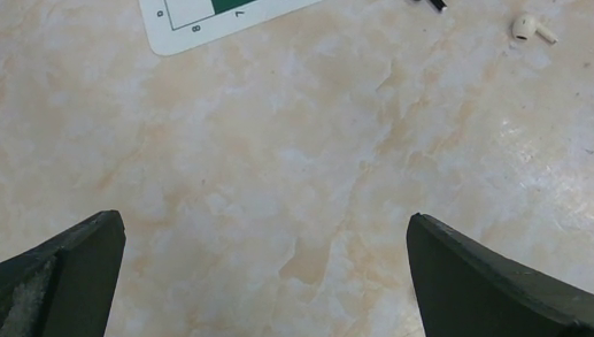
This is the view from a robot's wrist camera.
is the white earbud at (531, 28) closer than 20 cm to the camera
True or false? False
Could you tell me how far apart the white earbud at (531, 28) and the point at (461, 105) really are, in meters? Approx. 0.070 m
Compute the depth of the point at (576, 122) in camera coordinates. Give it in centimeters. Approx. 35.0 cm
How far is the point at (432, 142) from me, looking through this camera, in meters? Approx. 0.358 m
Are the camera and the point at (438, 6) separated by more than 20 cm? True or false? True
